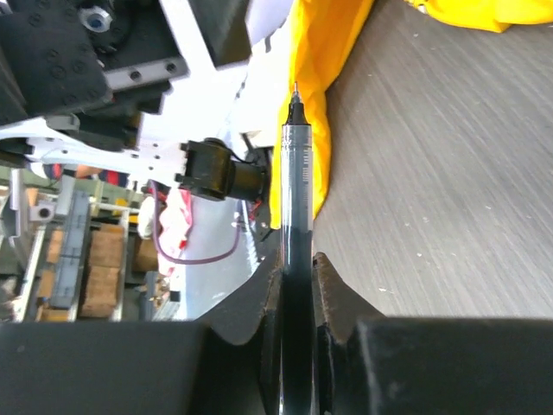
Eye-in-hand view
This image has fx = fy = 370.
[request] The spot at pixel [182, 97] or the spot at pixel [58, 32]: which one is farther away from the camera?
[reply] The spot at pixel [182, 97].
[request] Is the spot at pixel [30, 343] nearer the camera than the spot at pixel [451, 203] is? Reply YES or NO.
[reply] YES.
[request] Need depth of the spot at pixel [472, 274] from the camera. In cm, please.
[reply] Around 29.2 centimetres.
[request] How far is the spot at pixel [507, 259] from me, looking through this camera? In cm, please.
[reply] Around 26.9 centimetres.
